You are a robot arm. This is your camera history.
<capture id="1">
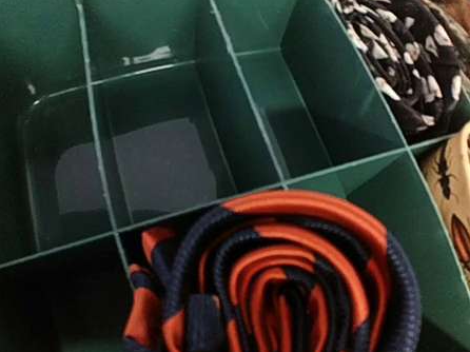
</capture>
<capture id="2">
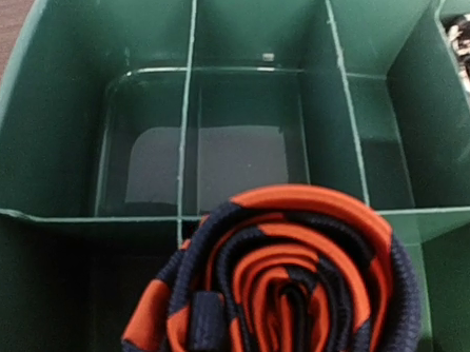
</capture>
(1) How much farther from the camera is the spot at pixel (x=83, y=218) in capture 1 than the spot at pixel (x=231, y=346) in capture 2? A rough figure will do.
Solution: 11cm
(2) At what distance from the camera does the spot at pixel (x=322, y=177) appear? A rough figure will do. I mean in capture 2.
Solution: Approximately 16cm
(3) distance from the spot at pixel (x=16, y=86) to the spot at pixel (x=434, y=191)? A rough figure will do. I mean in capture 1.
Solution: Approximately 23cm
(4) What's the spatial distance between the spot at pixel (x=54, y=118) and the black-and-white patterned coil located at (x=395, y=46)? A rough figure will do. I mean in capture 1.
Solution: Approximately 19cm
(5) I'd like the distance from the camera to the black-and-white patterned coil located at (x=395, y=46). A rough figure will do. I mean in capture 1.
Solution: Approximately 16cm
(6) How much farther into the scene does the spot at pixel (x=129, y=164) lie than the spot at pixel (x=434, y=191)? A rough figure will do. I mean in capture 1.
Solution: Approximately 5cm
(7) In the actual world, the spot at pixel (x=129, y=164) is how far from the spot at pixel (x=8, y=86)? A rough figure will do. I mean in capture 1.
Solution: Approximately 9cm
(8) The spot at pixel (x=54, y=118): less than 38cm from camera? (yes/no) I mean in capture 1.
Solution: Yes
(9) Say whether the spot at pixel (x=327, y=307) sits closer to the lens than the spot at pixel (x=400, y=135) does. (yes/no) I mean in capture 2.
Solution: Yes
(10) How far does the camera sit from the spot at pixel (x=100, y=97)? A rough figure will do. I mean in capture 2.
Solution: Approximately 19cm
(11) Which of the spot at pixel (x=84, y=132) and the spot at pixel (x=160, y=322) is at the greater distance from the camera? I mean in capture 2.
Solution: The spot at pixel (x=84, y=132)
